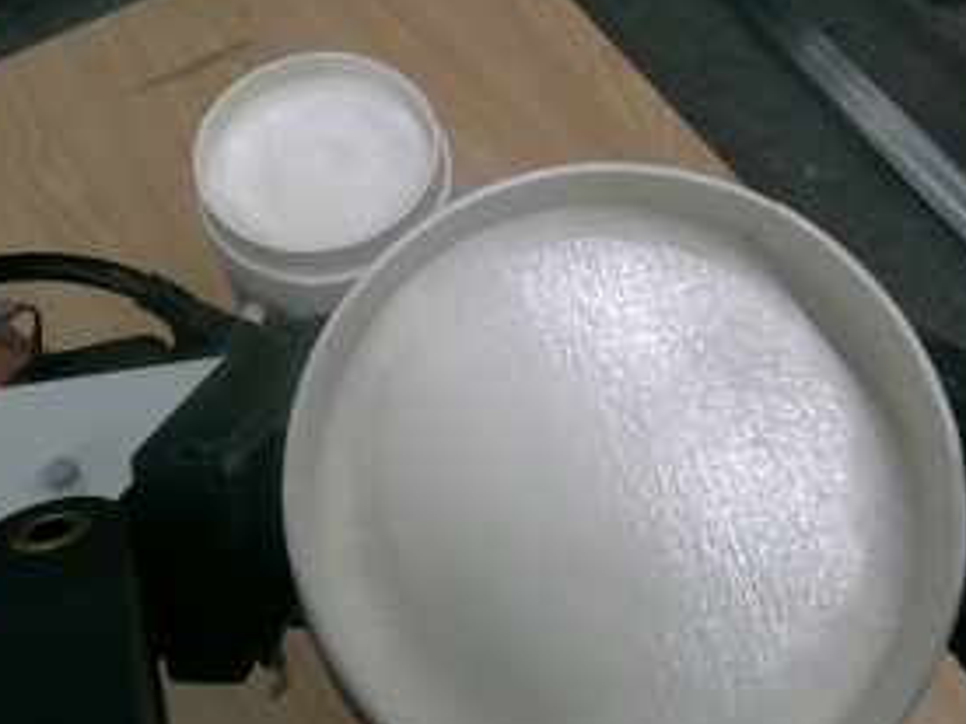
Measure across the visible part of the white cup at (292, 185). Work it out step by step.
Real span: about 6.2 cm
Opposite edges: (222, 254), (403, 79)
Span in pixels = sqrt((403 - 222)^2 + (254 - 79)^2) = 252 px
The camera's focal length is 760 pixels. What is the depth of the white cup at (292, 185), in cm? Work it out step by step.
Depth = focal length * real span / span in pixels = 760 * 6.2 / 252 = 18.7 cm
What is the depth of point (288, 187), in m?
0.18
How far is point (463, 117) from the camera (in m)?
0.49
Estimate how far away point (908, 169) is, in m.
1.34
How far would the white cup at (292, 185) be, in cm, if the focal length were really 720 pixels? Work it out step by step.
Depth = focal length * real span / span in pixels = 720 * 6.2 / 252 = 17.7 cm
